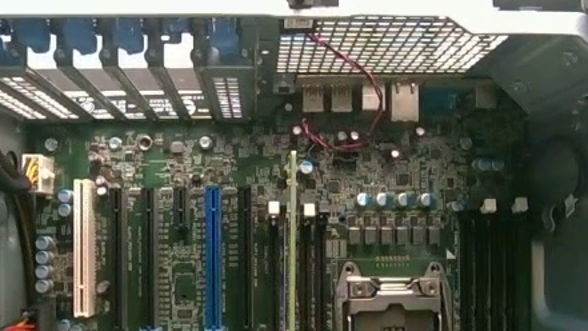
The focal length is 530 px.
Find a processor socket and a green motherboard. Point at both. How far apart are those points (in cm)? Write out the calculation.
Processor socket: pixel (394, 320), depth ≈ 33.9 cm
Green motherboard: pixel (386, 210), depth ≈ 34.3 cm
Difference in the image plane ≈ 7.2 cm
Depth difference = 34.3 - 33.9 = 0.4 cm
Straight-line distance = sqrt(difference in the image plane^2 + depth difference^2) = sqrt(7.2^2 + 0.4^2) = 7.2 cm
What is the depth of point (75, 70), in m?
0.240
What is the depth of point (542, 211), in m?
0.332
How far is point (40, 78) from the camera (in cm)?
25.1
